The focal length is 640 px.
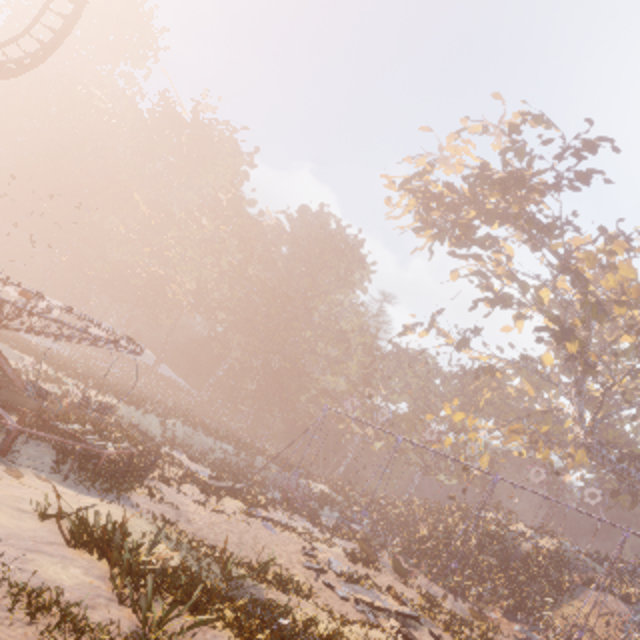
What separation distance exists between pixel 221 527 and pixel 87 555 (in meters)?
8.02

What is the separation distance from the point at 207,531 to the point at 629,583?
28261 millimetres

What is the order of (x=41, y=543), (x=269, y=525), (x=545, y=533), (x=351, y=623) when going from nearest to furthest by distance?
(x=41, y=543)
(x=351, y=623)
(x=269, y=525)
(x=545, y=533)

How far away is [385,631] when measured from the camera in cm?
1673

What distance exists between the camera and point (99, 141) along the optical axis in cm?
7881

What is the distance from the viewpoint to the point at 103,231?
7358cm

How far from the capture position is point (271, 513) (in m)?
28.9

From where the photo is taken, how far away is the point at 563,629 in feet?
98.8

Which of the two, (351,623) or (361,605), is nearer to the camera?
(351,623)

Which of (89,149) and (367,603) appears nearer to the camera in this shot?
(367,603)

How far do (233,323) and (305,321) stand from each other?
915 centimetres

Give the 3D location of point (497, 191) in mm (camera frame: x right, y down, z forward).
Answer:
(9129, -6393, 35230)

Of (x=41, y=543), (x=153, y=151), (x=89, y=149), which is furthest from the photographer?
(x=153, y=151)

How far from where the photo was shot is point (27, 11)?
8205 centimetres

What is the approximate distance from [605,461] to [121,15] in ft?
240

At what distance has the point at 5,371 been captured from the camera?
2242cm

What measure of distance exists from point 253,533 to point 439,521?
2847 centimetres

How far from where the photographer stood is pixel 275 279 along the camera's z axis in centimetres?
8014

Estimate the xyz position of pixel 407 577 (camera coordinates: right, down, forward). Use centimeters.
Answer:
(401, 1198, 2845)

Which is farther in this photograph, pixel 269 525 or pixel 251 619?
pixel 269 525

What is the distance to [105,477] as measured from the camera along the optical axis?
17.7m

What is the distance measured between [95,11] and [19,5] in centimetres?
979

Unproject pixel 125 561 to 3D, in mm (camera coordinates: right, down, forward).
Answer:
(-3332, 4140, 10286)
